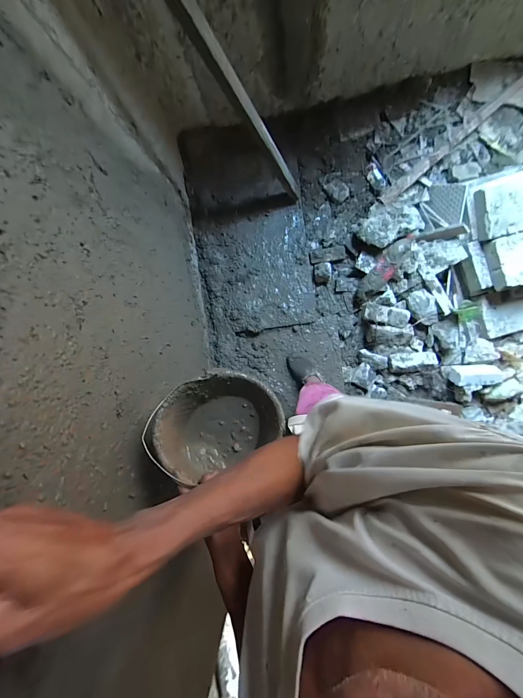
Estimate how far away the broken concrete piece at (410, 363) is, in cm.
139.4
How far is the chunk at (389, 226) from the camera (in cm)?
131.3
